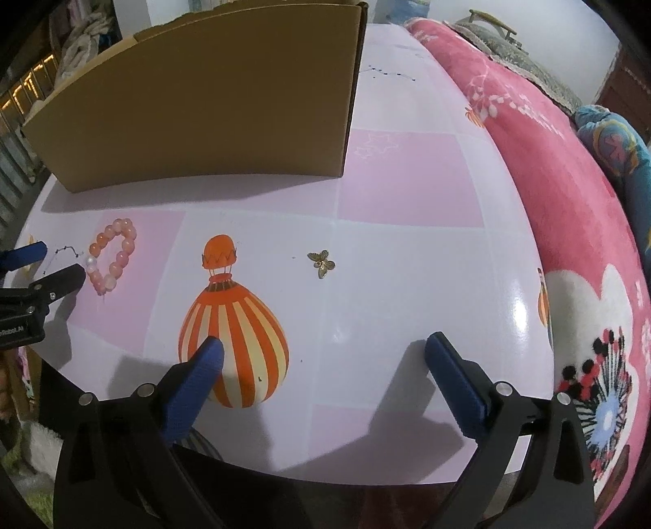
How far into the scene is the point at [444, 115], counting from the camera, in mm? 183
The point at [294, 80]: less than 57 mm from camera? nope
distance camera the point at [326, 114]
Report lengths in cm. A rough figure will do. 11
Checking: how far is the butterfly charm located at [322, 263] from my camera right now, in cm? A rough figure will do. 13
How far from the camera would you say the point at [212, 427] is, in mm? 97
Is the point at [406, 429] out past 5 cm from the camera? yep
